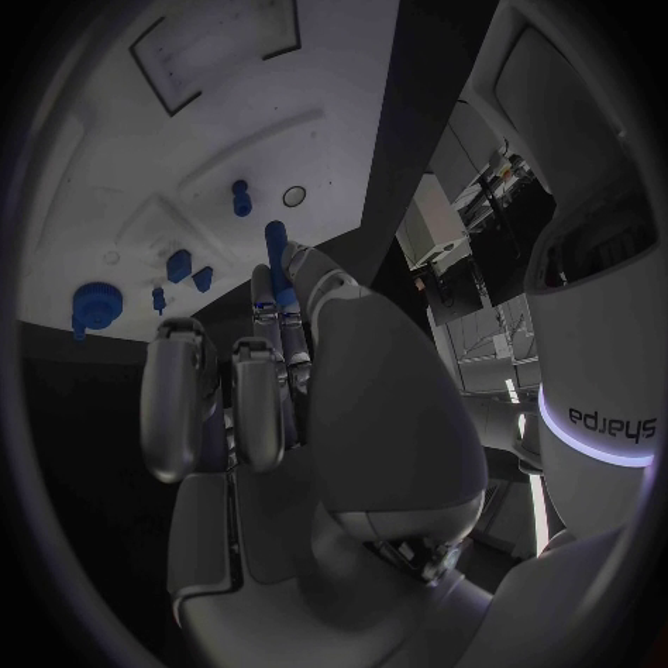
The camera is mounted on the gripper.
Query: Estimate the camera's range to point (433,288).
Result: 1696 mm
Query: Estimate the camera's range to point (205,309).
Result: 261 mm
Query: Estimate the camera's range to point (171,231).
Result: 114 mm
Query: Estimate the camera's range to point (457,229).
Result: 1391 mm
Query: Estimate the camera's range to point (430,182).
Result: 1321 mm
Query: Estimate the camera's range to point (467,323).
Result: 3460 mm
